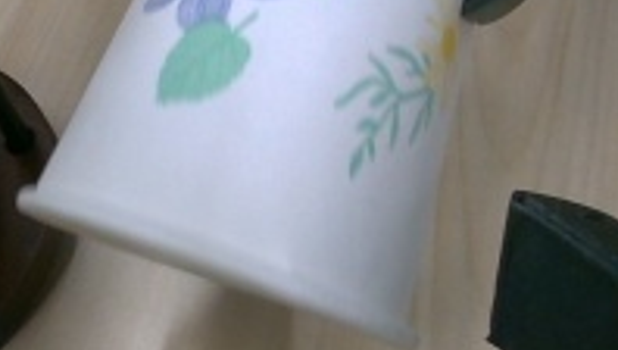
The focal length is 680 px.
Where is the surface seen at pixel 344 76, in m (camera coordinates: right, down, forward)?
(0.004, -0.013, 0.091)

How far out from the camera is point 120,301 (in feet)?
0.54

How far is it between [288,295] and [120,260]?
100mm

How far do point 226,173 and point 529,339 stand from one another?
0.134ft

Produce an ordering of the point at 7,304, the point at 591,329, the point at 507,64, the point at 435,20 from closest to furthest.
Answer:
the point at 591,329 → the point at 435,20 → the point at 7,304 → the point at 507,64

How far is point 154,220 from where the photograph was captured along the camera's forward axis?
0.08m

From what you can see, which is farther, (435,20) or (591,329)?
(435,20)

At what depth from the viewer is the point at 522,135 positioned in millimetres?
190

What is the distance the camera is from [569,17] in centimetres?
21.2

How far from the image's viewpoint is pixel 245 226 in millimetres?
80

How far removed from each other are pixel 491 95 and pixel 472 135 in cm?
1.5

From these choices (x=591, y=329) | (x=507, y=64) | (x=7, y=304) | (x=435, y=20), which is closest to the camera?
(x=591, y=329)

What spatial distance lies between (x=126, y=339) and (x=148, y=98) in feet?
0.29

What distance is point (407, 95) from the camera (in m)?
0.10

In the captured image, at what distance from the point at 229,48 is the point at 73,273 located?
0.10m

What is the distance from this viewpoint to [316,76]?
8.9cm

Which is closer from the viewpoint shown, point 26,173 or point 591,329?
point 591,329

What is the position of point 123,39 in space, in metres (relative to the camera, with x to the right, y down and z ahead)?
(-0.028, -0.020, 0.098)

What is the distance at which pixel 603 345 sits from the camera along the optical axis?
73 mm

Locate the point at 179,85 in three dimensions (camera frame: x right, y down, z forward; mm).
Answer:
(-17, -12, 87)

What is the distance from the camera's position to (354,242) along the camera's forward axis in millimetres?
87

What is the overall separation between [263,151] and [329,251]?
1.5cm

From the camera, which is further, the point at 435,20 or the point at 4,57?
the point at 4,57
